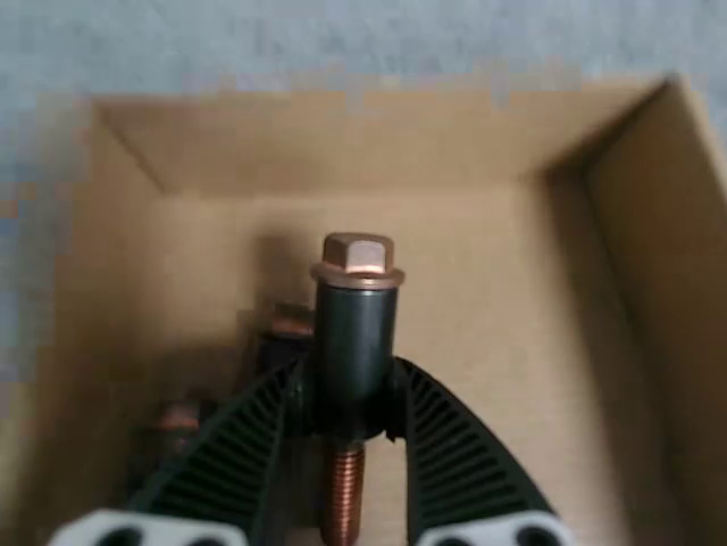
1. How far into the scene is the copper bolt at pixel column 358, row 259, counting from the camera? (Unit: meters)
0.112 metres
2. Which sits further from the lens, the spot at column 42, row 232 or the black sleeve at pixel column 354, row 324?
The spot at column 42, row 232
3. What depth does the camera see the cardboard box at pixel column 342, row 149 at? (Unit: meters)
0.149 metres
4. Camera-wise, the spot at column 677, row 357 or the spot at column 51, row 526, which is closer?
The spot at column 51, row 526
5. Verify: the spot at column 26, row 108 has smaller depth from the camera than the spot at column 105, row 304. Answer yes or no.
No
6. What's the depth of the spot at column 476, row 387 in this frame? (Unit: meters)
0.149 metres
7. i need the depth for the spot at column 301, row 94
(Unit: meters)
0.127 metres
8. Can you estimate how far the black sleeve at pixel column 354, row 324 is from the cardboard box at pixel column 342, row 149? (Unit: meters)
0.060 metres
